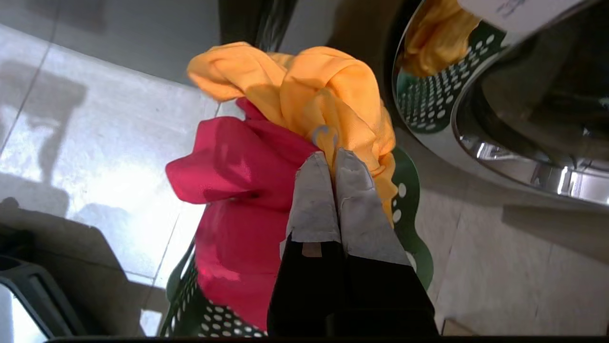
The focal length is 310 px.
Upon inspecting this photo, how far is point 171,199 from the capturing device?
0.648 m

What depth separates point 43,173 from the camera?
589 mm

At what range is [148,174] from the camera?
2.099 ft

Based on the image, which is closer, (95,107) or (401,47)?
(401,47)

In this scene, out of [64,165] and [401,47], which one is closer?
[401,47]

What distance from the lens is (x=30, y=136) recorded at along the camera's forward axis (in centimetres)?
58.7

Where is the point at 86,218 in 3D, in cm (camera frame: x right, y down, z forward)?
(-43.5, 9.1, 60.5)

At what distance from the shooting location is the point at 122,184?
24.61 inches

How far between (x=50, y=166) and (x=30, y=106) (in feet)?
0.402

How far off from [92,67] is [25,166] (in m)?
0.230

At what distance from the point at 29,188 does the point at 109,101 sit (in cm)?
22.0

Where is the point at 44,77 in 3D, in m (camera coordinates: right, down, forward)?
(-0.515, -0.187, 0.599)

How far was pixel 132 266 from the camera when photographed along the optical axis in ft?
2.040

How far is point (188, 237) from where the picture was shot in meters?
0.654

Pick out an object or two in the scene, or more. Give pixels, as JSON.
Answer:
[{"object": "red garment", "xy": [233, 190]}, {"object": "yellow-orange garment", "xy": [333, 90]}]

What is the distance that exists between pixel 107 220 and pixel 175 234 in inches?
5.22

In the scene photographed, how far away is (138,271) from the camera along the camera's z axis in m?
0.625
